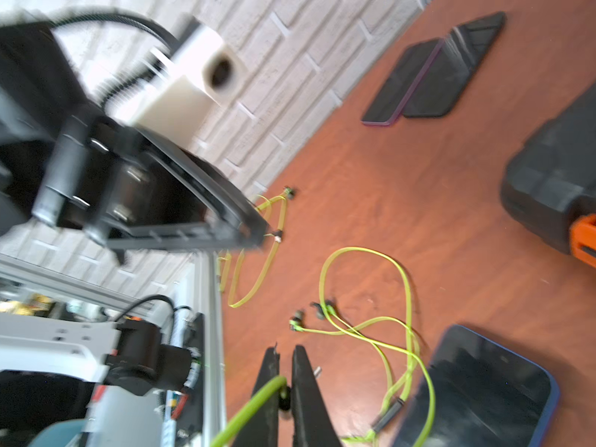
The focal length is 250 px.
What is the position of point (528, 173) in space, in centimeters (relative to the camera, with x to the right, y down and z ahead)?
(14.9, -3.0, 16.9)

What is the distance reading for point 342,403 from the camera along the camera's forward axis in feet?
0.84

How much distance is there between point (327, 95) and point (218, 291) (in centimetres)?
47.0

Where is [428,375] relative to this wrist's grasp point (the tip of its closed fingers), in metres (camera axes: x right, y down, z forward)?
(0.108, 0.065, 0.113)

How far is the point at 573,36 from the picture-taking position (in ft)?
0.83

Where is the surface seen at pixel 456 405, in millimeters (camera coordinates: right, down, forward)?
(114, 122, 189)

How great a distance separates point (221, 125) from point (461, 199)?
0.47 metres

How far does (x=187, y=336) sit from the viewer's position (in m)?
0.50

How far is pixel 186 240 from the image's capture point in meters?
0.14

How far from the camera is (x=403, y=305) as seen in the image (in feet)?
0.84

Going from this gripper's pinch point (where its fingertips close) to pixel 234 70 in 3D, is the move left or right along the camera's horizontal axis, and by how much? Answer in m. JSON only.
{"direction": "left", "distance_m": 0.043}

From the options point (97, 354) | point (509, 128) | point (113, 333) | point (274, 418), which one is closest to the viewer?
point (274, 418)

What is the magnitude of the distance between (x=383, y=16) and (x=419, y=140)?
363 mm

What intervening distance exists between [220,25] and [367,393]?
1.888ft

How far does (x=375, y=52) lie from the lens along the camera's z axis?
0.55 m

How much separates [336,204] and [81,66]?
1.622 feet

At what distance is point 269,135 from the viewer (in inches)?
22.61

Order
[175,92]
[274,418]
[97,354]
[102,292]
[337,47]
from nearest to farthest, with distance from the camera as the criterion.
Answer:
[274,418] → [175,92] → [97,354] → [337,47] → [102,292]

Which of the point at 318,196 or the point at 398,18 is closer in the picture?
the point at 318,196

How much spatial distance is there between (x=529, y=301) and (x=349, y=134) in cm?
32.7

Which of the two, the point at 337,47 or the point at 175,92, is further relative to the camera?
the point at 337,47

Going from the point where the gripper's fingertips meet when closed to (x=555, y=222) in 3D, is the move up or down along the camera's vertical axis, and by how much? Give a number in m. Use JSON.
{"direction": "up", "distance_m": 0.050}

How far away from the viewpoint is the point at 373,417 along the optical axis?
0.764 ft

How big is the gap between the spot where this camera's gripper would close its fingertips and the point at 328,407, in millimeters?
213

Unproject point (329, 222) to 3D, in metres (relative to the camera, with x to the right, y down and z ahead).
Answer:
(0.046, -0.002, 0.382)

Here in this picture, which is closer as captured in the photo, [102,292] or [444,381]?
[444,381]

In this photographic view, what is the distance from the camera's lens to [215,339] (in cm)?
45.6
